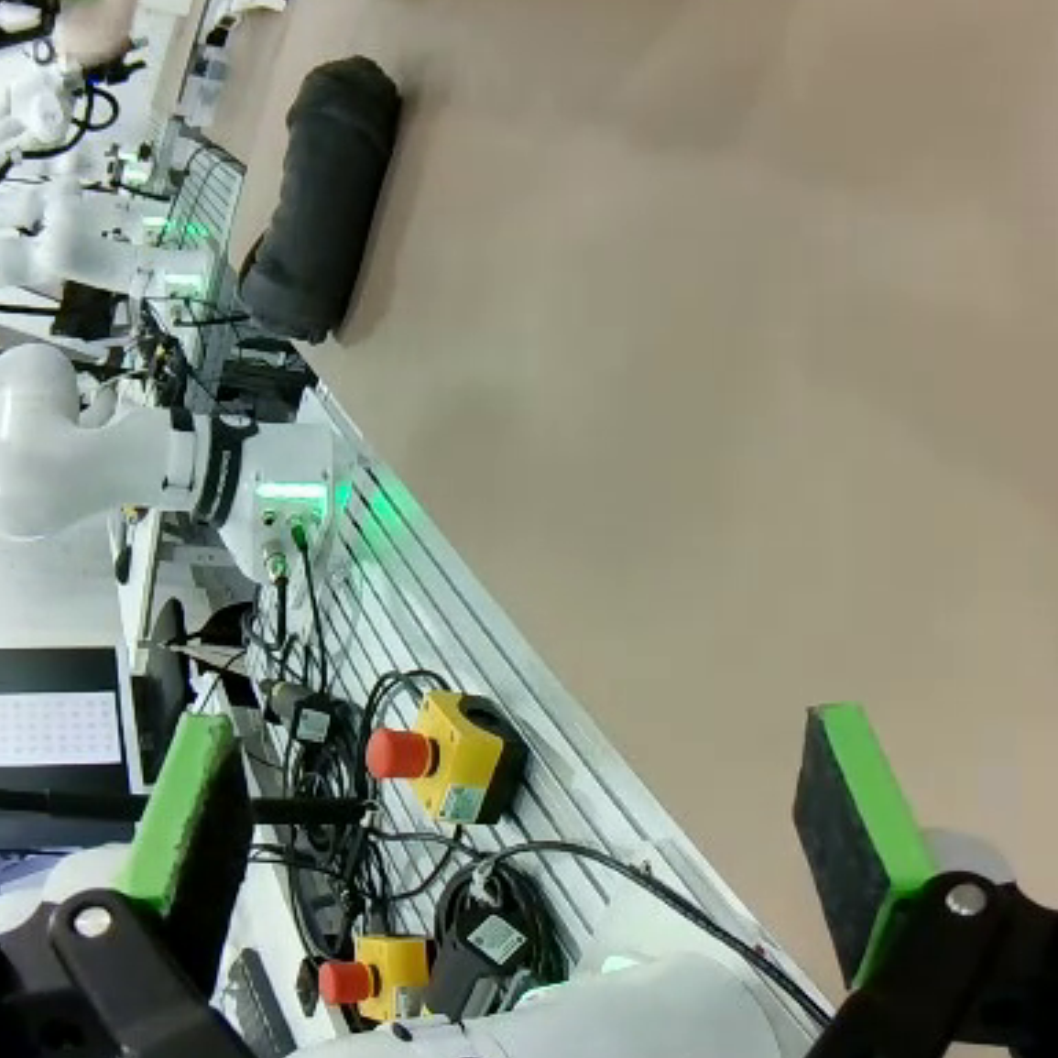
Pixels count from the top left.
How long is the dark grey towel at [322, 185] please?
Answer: 22 cm.
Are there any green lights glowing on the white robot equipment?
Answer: Yes, there are several.
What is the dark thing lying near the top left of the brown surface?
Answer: A rolled-up dark grey cloth
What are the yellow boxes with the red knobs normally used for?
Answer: They are emergency stop buttons, used to halt a machine quickly.
